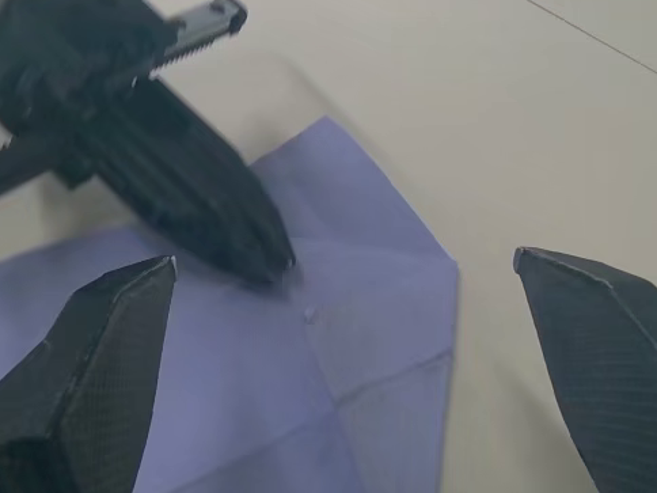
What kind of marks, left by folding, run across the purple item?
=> Creases
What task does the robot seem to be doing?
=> It seems to be folding or unfolding a purple cloth on a table.
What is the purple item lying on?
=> A pale, off-white surface
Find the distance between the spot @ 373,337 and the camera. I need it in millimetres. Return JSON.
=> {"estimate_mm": 149}
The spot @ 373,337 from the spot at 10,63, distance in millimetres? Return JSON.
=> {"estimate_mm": 123}
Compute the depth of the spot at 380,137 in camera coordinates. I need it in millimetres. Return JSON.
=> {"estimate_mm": 198}
